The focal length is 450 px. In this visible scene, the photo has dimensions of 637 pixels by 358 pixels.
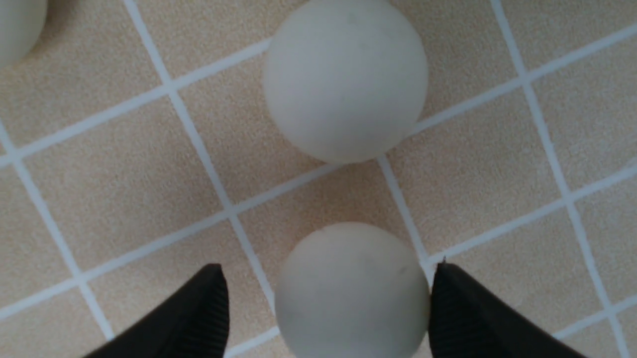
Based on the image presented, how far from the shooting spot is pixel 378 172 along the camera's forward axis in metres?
0.134

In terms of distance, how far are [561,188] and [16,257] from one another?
0.162 metres

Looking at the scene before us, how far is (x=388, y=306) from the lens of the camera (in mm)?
102

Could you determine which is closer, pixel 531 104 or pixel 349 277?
pixel 349 277

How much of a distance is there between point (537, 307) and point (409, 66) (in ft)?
0.303

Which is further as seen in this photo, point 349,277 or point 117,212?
point 117,212

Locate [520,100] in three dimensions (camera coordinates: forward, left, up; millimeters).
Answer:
(135, -60, 25)

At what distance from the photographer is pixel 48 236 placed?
128 millimetres

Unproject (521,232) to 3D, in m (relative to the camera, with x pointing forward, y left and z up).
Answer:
(0.139, -0.062, -0.015)

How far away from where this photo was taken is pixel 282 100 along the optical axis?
103mm

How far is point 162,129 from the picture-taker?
0.127 metres

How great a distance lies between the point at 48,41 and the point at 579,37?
0.497 ft

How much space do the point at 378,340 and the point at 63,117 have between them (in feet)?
0.337

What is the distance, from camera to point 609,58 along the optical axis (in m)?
0.136

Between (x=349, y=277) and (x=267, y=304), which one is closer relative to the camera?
(x=349, y=277)

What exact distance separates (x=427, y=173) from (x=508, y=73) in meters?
0.038

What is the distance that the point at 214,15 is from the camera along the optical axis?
12.5 centimetres

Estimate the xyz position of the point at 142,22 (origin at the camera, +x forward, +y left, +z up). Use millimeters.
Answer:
(124, 49, 45)

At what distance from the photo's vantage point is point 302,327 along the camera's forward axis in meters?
0.105

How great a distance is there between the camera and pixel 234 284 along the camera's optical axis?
0.134m

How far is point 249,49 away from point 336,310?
75 mm
